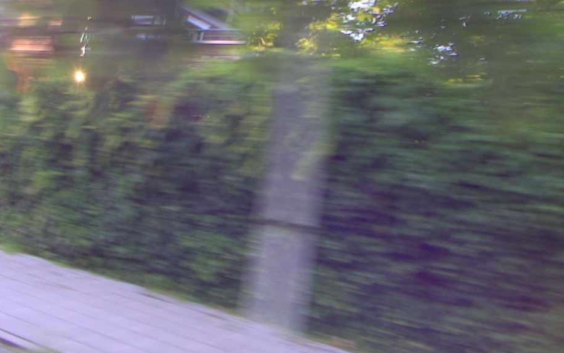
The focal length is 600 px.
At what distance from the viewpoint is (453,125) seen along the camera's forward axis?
18.1 feet

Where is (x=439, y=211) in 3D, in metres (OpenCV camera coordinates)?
(1.37, 0.30, 5.45)

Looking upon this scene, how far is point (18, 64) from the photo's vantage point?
2442mm

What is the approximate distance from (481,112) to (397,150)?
3428 millimetres

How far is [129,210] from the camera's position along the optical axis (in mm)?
6989

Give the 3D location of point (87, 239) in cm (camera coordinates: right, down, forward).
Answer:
(-242, 74, 734)

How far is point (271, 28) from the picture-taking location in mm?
3264

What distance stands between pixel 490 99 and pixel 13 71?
6.05ft

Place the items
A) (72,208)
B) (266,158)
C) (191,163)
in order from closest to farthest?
1. (266,158)
2. (191,163)
3. (72,208)

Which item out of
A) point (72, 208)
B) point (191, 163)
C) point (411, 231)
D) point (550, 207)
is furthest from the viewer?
point (72, 208)

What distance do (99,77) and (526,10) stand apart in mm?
1670

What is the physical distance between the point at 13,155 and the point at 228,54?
5.68 m

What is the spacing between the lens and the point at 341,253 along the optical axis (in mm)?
5965

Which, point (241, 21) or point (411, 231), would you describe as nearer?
point (241, 21)

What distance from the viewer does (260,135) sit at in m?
5.88

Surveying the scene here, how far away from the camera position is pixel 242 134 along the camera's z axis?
20.2 ft

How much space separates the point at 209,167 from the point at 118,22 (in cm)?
421

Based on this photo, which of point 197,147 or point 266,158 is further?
point 197,147

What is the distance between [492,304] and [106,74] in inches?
173

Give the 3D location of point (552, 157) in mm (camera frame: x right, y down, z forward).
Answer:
(2124, -146, 4967)

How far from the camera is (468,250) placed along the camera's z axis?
17.5 feet

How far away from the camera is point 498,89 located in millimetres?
2125

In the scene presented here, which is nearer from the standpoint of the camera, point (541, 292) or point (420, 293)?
point (541, 292)
